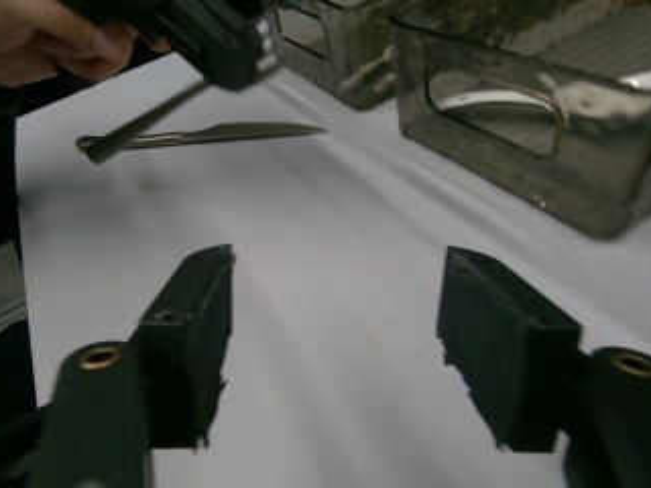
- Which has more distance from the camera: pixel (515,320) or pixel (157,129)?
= pixel (157,129)
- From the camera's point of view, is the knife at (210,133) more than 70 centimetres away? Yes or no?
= No
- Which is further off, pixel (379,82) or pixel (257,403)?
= pixel (379,82)
